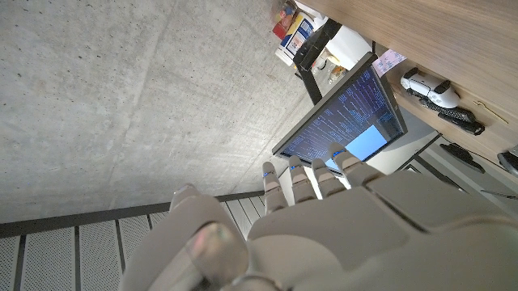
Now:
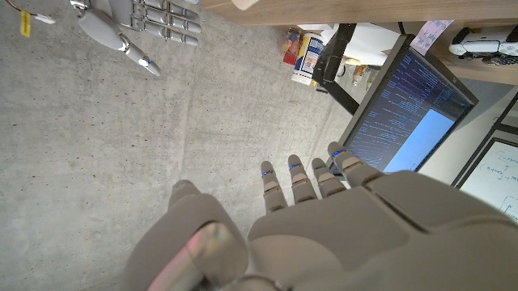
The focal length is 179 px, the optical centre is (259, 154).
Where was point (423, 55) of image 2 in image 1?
[379, 77]
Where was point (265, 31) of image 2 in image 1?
out of view
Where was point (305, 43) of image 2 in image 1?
[297, 21]
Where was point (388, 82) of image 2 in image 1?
[346, 89]
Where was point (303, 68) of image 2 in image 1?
[289, 47]
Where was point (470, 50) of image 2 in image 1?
[412, 87]
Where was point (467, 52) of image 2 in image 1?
[410, 88]
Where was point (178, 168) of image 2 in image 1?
[133, 102]
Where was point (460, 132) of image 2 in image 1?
[389, 153]
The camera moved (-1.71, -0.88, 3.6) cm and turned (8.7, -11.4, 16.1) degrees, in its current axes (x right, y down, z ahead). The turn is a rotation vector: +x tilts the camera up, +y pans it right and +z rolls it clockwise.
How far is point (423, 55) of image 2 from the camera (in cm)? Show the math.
Same point in image 1: (379, 77)
Lens distortion: small, but non-square pixels can throw off triangulation
Depth by eye: about 42.6 cm
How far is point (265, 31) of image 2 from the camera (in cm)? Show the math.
Same point in image 1: out of view, so can't triangulate
Depth by eye: about 94.4 cm
